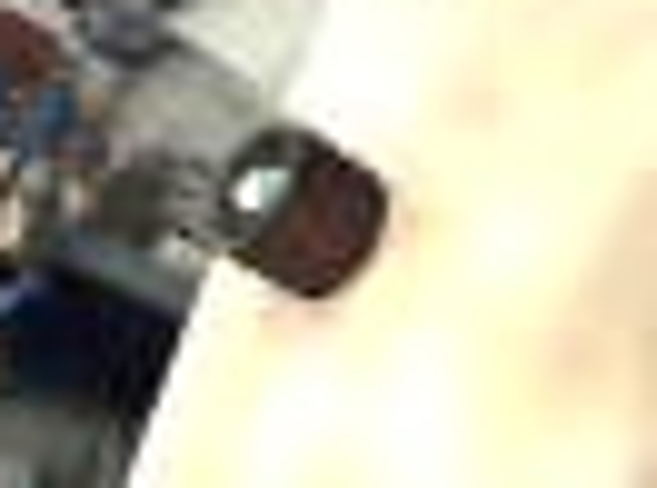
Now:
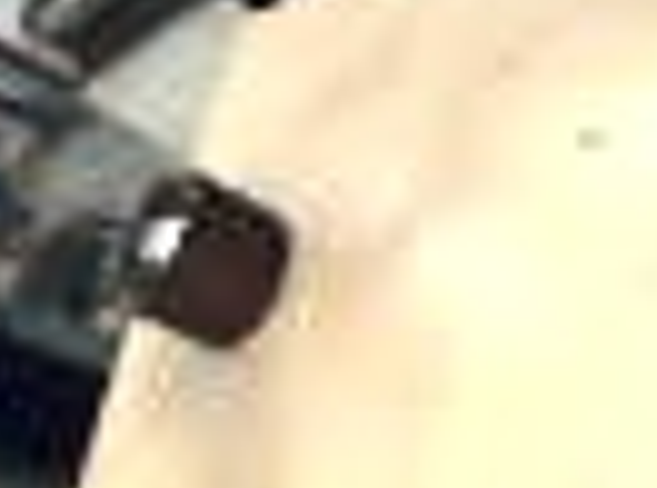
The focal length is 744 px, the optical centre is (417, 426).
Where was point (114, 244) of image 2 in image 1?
[195, 186]
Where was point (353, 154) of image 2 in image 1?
[457, 122]
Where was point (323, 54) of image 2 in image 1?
[430, 19]
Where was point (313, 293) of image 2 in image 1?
[407, 256]
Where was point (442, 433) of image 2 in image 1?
[524, 404]
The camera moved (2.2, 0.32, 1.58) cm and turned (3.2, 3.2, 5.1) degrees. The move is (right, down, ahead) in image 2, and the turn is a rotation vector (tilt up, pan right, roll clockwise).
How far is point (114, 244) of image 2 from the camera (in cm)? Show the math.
In image 1: (195, 186)
Lens distortion: too large to triangulate
Depth by eye ≈ 45.6 cm
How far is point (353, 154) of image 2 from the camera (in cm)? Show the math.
In image 1: (457, 122)
Lens distortion: too large to triangulate
Depth by eye ≈ 52.8 cm
